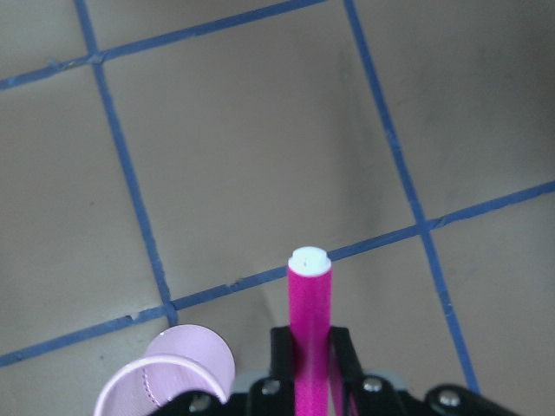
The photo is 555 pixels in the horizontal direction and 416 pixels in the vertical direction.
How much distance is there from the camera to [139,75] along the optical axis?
37.0 cm

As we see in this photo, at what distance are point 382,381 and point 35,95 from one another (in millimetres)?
386

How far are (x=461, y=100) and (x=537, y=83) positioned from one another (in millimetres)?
79

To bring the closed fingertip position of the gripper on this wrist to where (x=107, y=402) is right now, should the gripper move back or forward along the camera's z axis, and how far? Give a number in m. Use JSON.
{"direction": "forward", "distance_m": 0.116}

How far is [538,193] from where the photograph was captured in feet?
1.267

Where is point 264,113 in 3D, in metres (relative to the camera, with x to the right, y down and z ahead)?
(-0.014, -0.088, 0.375)

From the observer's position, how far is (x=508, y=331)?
0.379 meters

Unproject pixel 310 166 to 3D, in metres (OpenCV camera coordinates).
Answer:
(0.029, -0.038, 0.375)

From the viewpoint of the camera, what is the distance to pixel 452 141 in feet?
1.258

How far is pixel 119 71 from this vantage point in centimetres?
37.0

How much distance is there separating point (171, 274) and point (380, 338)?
200mm

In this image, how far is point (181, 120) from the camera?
371 millimetres

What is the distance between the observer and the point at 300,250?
0.469ft

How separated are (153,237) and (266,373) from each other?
26.8 cm

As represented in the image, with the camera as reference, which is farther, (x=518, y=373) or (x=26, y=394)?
(x=518, y=373)

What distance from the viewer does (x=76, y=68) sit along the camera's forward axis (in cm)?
36.8

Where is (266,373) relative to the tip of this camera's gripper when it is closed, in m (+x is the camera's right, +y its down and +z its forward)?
(-0.016, -0.007, -0.038)

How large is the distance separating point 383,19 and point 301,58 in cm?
8.8

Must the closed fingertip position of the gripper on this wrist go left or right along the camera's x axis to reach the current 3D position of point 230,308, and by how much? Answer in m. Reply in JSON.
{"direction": "left", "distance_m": 0.056}

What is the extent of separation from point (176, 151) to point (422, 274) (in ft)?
0.837

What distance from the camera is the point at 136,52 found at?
1.218 feet

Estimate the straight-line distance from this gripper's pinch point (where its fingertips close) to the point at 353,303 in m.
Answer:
0.222

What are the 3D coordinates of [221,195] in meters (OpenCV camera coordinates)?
(-0.053, -0.012, 0.370)
